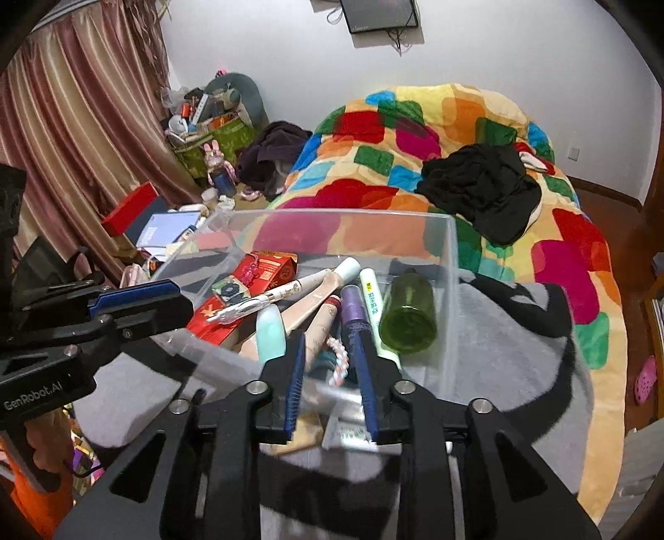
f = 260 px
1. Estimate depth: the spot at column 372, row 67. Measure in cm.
113.8 cm
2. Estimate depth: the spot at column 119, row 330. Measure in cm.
8.3 cm
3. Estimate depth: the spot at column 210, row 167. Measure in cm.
103.0 cm
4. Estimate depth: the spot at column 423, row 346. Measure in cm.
16.6 cm
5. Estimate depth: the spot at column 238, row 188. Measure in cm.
112.4 cm
